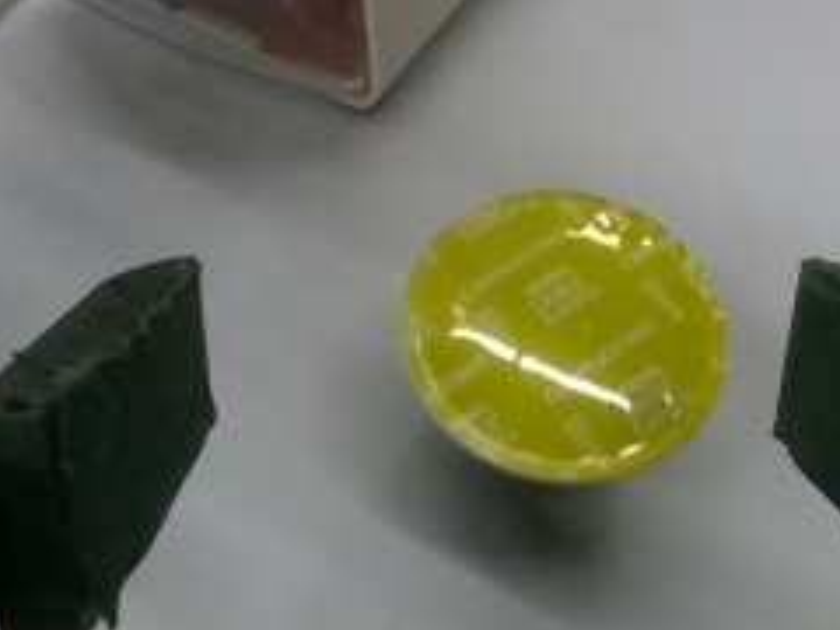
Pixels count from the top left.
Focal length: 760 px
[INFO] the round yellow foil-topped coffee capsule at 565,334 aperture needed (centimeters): 5.2
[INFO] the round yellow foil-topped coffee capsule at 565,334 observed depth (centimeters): 12.1
